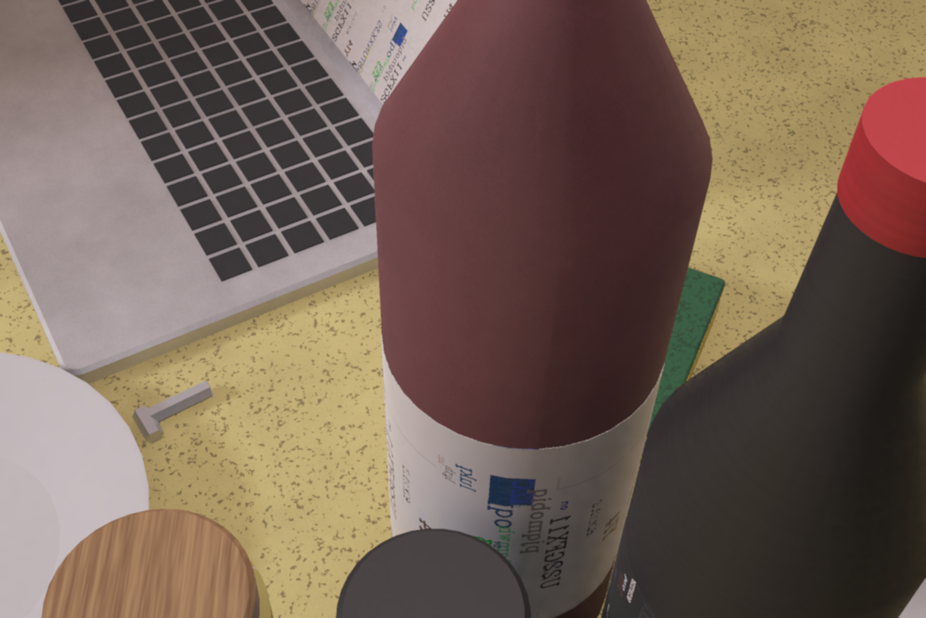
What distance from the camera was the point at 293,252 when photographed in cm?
57.9

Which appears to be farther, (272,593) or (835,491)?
(272,593)

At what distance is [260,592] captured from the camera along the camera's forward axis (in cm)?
38.8

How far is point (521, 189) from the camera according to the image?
0.894ft

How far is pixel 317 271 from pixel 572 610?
0.218 m

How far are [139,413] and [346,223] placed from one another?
0.460ft

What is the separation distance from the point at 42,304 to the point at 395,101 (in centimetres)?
31.6

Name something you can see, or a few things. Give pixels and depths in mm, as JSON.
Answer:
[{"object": "hex key", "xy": [168, 409], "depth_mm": 525}]

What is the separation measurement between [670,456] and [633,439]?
7.5cm

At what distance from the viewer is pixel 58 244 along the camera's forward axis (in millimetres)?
579

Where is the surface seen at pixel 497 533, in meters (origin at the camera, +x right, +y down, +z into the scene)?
(0.011, 0.071, 0.377)

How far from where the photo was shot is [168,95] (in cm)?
65.0

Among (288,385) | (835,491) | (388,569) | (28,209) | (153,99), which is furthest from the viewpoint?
(153,99)

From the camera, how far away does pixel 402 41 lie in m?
0.624

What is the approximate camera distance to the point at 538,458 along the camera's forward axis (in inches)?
13.48

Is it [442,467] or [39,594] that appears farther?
[39,594]

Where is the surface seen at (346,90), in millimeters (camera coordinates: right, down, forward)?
(-64, -121, 657)

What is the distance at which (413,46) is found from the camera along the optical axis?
61.8cm
